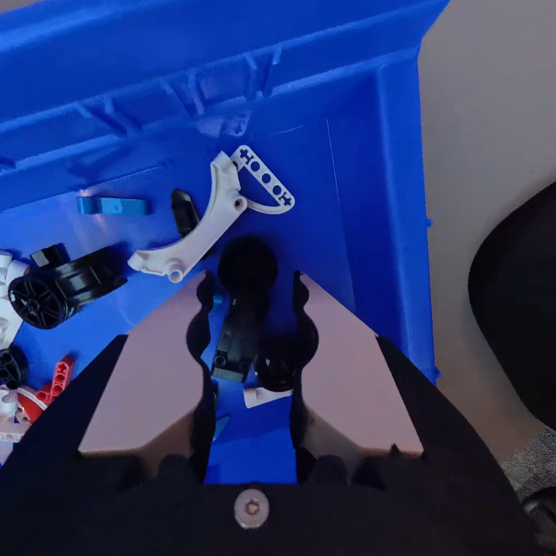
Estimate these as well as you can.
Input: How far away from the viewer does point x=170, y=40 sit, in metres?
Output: ~0.068 m
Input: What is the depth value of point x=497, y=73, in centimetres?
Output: ~17.0 cm
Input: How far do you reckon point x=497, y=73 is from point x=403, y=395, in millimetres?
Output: ~179 mm
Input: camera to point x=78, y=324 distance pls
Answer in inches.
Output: ~6.6 in
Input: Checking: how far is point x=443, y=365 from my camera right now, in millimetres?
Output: ~213 mm
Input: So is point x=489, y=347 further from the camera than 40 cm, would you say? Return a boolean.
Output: false
